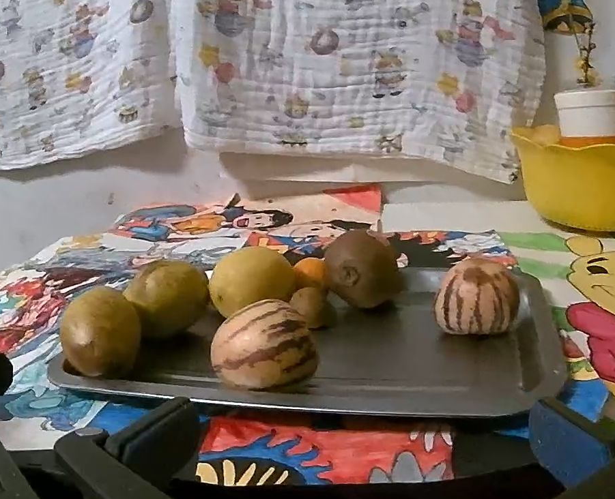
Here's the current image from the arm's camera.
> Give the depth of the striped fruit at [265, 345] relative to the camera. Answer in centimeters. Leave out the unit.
23.5
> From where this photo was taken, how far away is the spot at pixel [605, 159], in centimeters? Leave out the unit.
42.3
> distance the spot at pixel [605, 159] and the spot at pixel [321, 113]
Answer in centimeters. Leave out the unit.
35.5
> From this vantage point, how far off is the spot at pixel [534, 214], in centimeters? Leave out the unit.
57.9
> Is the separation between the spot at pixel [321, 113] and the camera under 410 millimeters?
No.
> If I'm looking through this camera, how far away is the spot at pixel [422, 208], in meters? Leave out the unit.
0.643
